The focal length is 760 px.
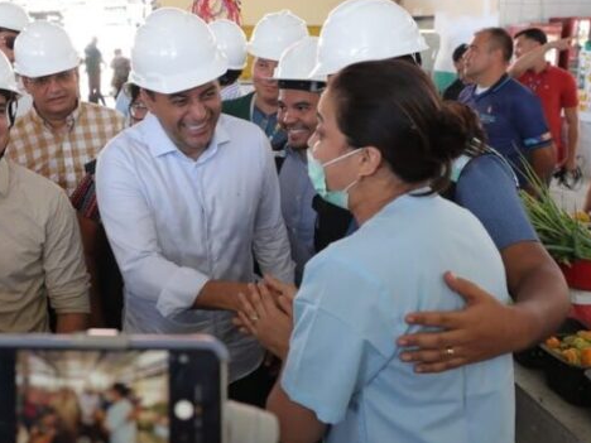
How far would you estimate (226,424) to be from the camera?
2.25 ft

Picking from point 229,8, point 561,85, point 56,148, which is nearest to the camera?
point 56,148

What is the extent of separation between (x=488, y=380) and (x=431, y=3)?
1073 centimetres

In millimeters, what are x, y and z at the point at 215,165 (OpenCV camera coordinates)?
(-256, -175, 2375)

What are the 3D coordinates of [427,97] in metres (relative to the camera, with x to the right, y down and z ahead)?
(0.24, -0.23, 1.45)

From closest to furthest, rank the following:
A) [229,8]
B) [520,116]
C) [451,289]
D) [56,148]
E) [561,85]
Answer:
[451,289]
[56,148]
[520,116]
[561,85]
[229,8]

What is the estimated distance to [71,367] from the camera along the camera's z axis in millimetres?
664

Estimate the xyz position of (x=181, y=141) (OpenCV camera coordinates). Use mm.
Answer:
(-365, -252, 2371)

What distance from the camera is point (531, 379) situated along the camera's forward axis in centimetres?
222

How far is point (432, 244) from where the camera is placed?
4.52 feet

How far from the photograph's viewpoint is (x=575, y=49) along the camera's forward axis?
10322 mm

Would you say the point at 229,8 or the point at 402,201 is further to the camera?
the point at 229,8

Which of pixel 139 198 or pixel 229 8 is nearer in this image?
pixel 139 198

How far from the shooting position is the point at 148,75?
2356mm

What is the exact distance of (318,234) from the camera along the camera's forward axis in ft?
7.75

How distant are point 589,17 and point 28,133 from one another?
9498 millimetres

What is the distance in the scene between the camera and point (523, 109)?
435 centimetres

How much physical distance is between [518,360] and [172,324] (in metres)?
1.03

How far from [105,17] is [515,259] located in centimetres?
2147

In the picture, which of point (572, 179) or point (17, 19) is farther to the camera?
point (572, 179)

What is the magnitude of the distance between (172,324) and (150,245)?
0.30 m

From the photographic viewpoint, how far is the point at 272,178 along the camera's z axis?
8.28ft

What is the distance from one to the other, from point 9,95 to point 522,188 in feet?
6.29
